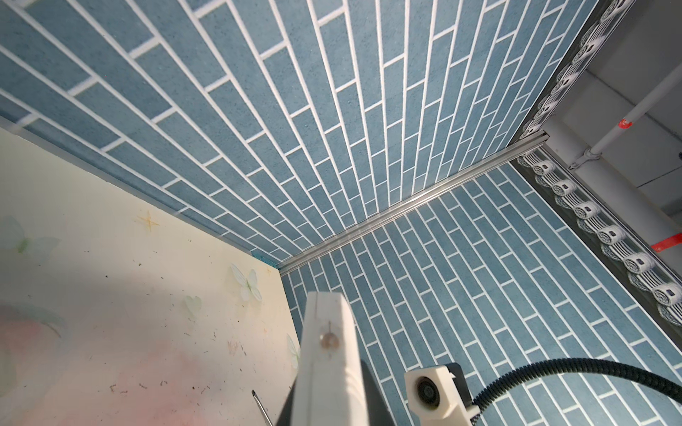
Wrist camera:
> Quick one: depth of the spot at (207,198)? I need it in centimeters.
approximately 46.6 centimeters
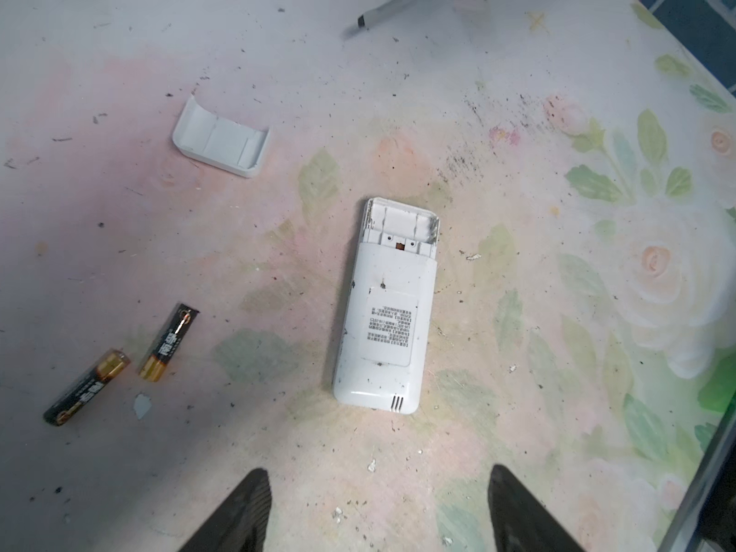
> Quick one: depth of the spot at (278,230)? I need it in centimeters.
approximately 21.3 centimeters
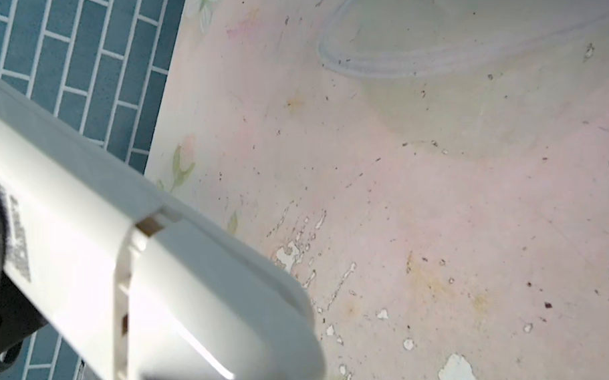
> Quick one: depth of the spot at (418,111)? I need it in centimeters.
approximately 32.7 centimeters
